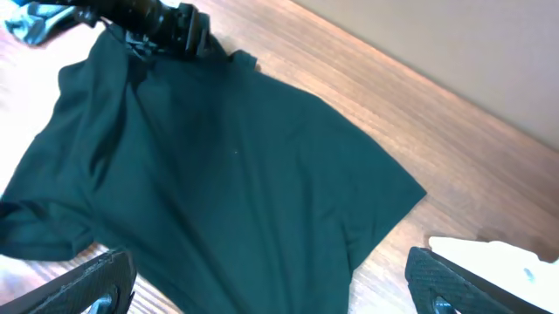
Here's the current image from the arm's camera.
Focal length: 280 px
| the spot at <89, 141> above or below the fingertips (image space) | above |
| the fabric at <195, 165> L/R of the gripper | left |
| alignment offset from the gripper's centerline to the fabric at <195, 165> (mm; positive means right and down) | -126, 120 |
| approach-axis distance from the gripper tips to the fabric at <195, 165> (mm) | 314 |
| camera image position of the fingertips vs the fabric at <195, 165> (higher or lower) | lower |
